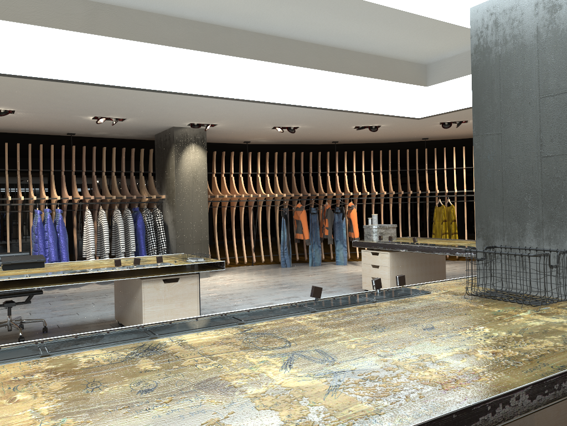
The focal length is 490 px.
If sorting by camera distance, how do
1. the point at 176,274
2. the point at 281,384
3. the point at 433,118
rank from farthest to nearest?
the point at 433,118 → the point at 176,274 → the point at 281,384

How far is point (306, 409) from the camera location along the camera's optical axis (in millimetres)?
1311

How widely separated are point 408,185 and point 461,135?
1.63 m

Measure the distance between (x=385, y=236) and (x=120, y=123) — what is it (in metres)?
4.86

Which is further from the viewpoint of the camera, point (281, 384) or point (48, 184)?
point (48, 184)

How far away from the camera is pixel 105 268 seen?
455cm

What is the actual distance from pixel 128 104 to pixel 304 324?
553 cm

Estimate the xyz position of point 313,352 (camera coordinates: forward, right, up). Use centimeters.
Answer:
(182, 11, -55)

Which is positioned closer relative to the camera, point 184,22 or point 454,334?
point 454,334

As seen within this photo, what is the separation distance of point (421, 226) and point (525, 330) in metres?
20.0

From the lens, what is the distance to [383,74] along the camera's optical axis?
16.2 feet

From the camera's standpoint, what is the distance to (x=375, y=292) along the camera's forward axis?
2966 millimetres

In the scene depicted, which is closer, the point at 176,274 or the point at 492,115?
the point at 492,115

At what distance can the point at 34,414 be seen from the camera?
132 centimetres

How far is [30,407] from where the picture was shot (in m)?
1.37

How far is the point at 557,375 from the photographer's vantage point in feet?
4.97

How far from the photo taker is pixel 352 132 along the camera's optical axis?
10081mm

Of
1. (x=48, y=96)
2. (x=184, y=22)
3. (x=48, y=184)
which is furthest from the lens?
(x=48, y=184)

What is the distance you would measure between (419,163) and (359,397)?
1930cm

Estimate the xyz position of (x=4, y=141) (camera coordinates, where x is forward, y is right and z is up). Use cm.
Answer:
(1110, -632, 142)

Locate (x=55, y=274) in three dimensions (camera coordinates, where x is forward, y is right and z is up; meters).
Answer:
(4.19, -1.95, -0.60)

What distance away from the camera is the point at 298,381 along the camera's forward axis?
4.97 feet

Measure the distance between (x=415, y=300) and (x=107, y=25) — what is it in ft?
9.24
